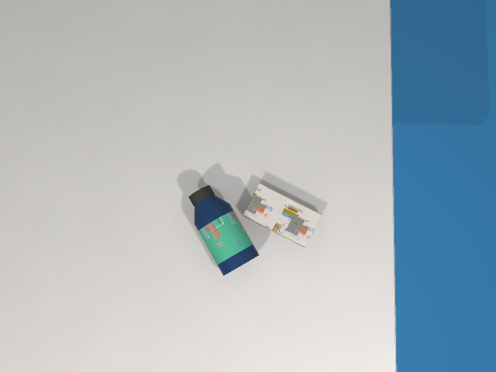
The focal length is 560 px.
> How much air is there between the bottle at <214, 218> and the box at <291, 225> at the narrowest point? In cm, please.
0.8
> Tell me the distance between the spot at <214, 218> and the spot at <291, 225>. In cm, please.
9.8
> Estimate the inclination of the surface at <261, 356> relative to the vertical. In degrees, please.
90
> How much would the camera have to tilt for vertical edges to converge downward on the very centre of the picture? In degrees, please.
8
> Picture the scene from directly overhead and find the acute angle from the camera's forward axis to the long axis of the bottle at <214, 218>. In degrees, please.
34
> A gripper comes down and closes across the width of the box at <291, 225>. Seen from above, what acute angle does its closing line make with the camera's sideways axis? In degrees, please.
67
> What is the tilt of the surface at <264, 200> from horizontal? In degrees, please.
0
